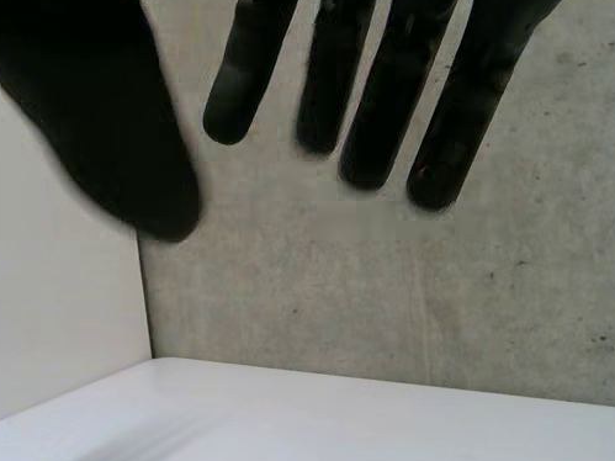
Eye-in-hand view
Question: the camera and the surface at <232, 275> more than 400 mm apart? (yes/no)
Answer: yes

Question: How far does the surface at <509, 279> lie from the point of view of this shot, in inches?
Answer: about 24.6 in

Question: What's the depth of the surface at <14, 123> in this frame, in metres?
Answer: about 0.751 m

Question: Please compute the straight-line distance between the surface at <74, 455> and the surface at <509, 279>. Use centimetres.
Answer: about 57.7 cm

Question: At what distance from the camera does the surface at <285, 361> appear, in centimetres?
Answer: about 82.1 cm

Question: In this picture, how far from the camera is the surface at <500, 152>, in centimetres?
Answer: about 61.3 cm

